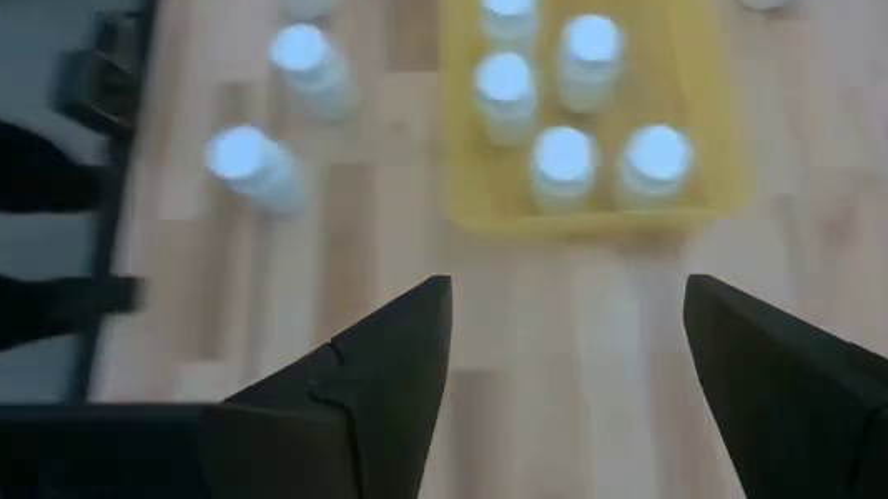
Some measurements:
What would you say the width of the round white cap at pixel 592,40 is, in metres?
0.036 m

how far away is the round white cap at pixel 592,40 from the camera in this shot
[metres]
0.347 m

